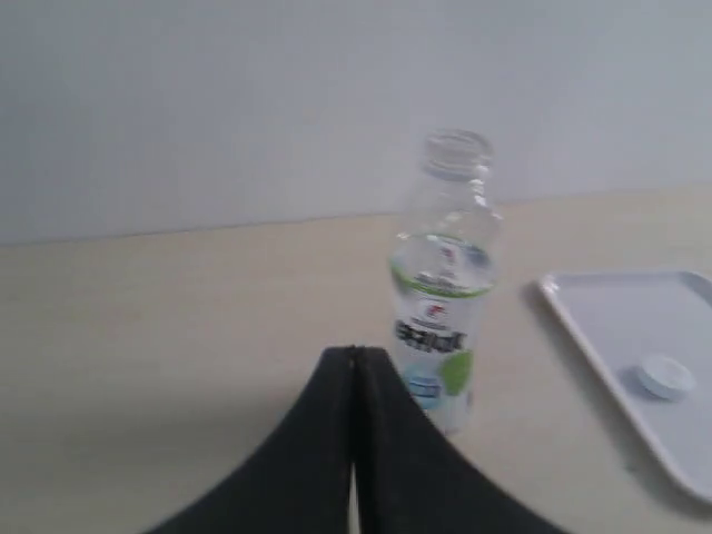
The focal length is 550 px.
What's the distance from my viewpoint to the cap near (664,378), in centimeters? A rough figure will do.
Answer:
46 centimeters
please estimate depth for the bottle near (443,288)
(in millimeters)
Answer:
331 millimeters
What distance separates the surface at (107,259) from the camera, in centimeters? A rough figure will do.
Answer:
58 centimeters
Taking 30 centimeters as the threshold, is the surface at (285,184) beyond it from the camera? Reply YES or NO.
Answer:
YES
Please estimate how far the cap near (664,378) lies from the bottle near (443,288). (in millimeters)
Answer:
253 millimeters
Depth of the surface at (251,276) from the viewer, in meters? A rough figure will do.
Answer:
0.57 meters
